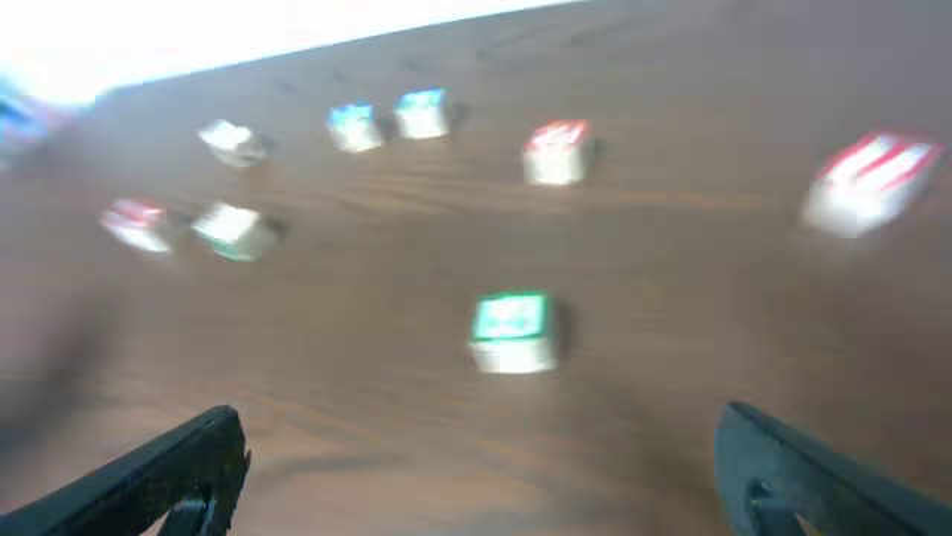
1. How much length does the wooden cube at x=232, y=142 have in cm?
6.2
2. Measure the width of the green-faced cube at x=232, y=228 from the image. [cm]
5.6
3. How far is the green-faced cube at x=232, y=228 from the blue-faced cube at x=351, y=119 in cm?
14.2
